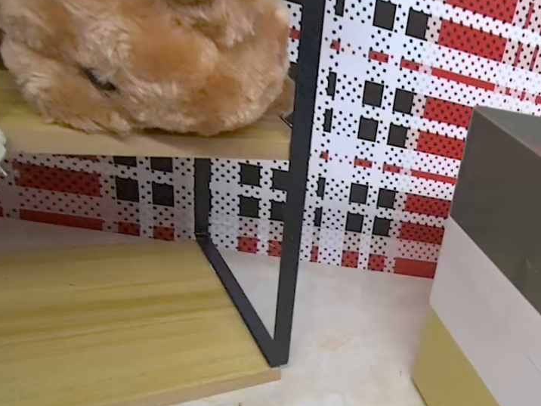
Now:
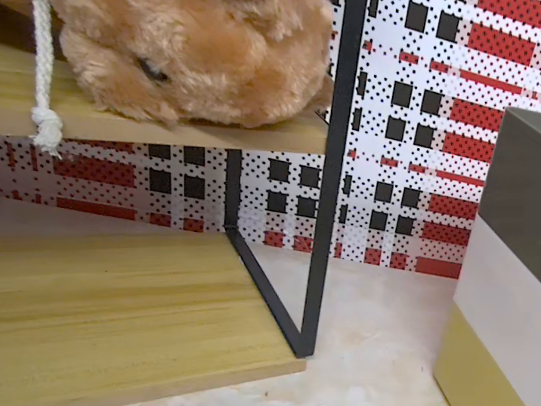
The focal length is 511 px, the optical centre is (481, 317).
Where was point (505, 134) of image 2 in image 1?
[474, 134]
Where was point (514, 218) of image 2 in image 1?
[486, 219]
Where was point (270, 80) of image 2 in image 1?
[223, 87]
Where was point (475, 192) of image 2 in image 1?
[450, 191]
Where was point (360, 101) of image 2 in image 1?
[330, 102]
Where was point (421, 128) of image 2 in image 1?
[394, 128]
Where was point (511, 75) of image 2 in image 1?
[483, 72]
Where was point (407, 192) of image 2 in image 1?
[382, 193]
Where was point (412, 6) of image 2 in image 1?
[379, 4]
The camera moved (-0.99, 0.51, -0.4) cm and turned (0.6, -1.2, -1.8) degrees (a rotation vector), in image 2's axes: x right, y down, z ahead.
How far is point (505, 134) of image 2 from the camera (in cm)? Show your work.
In image 1: (474, 134)
Lens distortion: small, but non-square pixels can throw off triangulation
Estimated depth: about 33.7 cm
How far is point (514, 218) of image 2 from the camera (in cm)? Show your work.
In image 1: (486, 219)
Lens distortion: small, but non-square pixels can throw off triangulation
Estimated depth: about 32.8 cm
